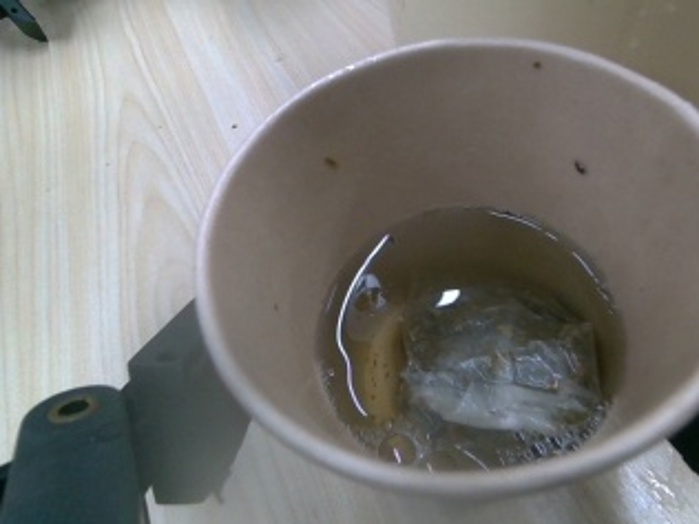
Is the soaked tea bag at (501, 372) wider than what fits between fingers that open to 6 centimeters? No
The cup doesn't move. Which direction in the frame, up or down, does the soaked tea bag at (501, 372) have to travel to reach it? up
